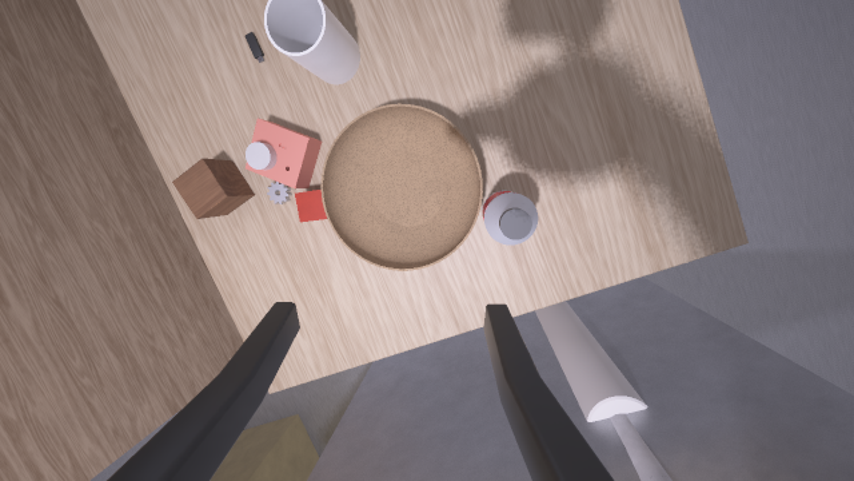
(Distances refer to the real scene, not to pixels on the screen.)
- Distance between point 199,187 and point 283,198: 105mm
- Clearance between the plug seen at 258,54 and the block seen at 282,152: 80mm
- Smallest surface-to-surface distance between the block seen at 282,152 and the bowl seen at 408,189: 41mm
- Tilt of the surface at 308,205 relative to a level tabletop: 0 degrees
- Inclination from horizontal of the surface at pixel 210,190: 0 degrees
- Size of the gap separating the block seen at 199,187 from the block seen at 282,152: 32mm
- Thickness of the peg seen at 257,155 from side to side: 35mm
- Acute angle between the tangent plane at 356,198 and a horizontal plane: 31 degrees
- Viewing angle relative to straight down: 13 degrees
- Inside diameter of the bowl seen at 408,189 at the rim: 198mm
